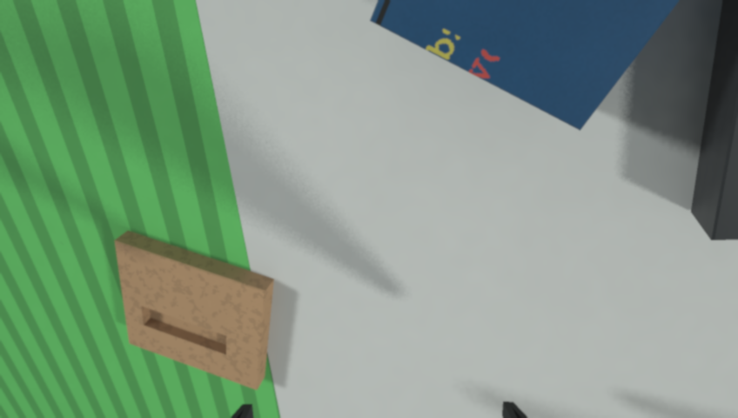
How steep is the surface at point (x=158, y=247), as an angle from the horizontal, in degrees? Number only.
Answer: 90
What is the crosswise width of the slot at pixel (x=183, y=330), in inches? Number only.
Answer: 0.5
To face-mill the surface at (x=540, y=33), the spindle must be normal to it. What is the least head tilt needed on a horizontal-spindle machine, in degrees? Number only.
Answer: 90
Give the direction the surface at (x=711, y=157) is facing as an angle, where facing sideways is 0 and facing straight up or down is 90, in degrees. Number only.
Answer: 0
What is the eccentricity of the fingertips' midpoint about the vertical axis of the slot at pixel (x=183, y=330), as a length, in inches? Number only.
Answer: 4.1
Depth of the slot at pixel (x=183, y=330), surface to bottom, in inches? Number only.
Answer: 0.2
